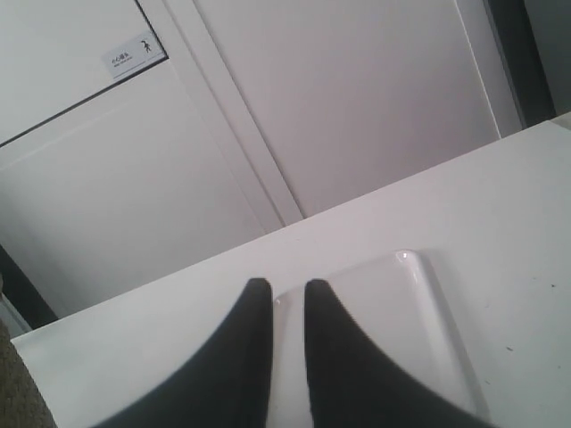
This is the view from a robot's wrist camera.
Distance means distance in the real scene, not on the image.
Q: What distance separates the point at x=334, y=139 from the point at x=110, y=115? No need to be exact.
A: My estimate is 59 cm.
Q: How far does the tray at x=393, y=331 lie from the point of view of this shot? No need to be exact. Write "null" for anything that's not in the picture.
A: Approximately 42 cm.
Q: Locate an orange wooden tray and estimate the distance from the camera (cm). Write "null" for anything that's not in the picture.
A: null
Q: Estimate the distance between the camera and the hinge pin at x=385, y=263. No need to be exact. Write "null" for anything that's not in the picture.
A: null
